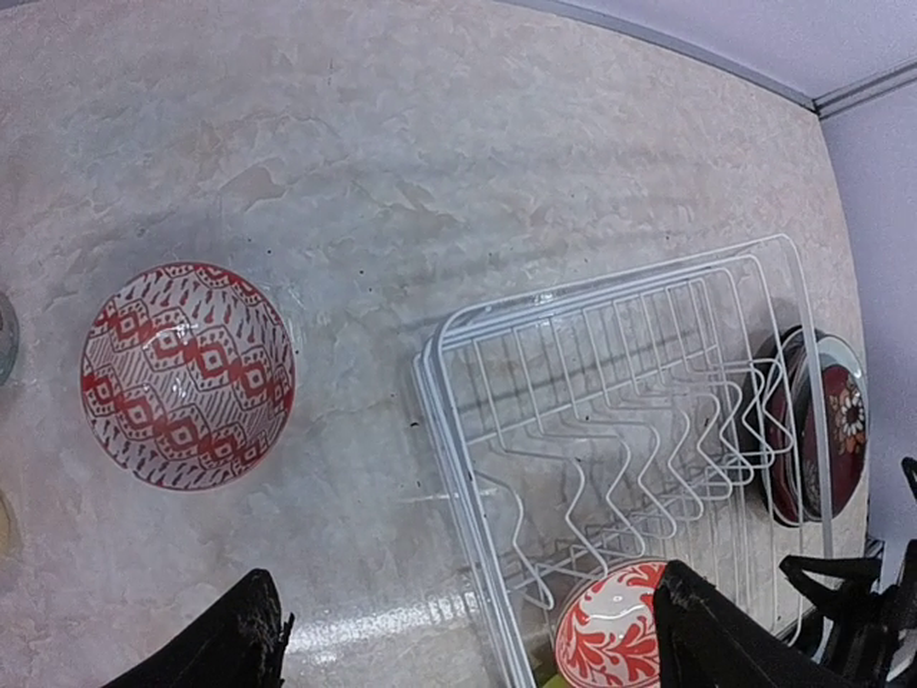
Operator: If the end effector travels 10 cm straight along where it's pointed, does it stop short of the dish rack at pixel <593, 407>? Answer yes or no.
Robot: yes
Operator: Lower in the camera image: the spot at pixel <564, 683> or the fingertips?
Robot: In the camera image, the spot at pixel <564, 683> appears lower than the fingertips.
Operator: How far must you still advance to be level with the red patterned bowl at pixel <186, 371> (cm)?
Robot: About 12.9 cm.
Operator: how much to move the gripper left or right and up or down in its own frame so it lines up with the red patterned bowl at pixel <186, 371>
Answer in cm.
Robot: Move the gripper 13.1 cm to the left and 2.1 cm down.
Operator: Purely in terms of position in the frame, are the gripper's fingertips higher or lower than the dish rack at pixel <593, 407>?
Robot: In the frame, the gripper's fingertips appear lower than the dish rack at pixel <593, 407>.
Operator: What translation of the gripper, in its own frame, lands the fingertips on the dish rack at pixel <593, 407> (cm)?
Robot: The fingertips will meet the dish rack at pixel <593, 407> after a gripper-frame move of 10.4 cm to the right, 12.4 cm down and 25.8 cm forward.
